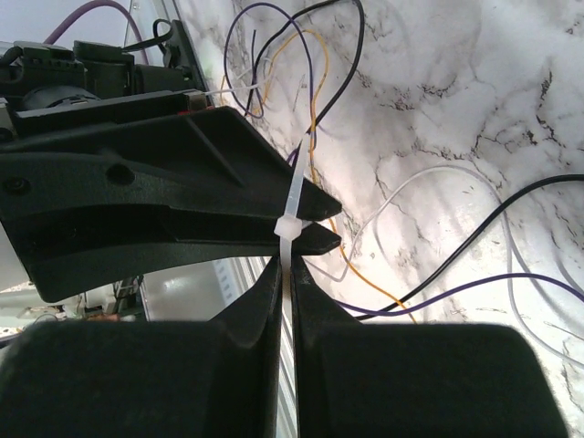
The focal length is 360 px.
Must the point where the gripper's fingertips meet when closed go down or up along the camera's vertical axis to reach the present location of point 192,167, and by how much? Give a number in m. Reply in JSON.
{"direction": "up", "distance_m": 0.039}

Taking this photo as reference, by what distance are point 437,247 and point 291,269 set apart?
0.103 m

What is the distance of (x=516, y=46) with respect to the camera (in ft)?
0.498

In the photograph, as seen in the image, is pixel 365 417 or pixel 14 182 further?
pixel 14 182

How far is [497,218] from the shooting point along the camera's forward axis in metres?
0.166

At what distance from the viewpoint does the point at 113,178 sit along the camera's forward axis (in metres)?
0.126

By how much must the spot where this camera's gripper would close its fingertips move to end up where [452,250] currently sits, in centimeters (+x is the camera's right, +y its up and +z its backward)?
(8.8, 0.3, -3.8)

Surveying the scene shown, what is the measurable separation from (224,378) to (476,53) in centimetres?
18.5

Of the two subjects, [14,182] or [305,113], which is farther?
[305,113]

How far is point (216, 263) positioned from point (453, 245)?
312mm

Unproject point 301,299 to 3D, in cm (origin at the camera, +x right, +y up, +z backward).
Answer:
(0.2, -2.1, -9.5)

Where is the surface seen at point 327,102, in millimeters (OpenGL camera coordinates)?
(23, 82, -250)

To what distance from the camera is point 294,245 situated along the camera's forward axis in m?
0.141

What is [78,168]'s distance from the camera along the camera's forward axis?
120 mm

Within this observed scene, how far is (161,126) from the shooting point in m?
0.147

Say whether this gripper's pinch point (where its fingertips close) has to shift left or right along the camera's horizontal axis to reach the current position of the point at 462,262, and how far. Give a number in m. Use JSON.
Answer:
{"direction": "right", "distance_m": 0.092}

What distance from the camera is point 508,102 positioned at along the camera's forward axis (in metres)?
0.157

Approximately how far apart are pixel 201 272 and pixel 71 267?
1.155 feet

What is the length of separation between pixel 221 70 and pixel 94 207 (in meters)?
0.275

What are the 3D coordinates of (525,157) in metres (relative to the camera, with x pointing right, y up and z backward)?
(0.100, 0.028, -0.154)

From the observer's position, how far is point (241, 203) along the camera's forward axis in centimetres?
13.4

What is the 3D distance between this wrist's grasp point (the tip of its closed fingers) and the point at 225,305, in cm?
30.5

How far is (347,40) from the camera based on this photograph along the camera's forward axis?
0.750ft

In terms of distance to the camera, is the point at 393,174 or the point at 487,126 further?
the point at 393,174

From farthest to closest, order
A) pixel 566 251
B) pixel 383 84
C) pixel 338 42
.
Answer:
1. pixel 338 42
2. pixel 383 84
3. pixel 566 251

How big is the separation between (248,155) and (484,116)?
0.364ft

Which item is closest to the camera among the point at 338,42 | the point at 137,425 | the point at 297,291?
the point at 137,425
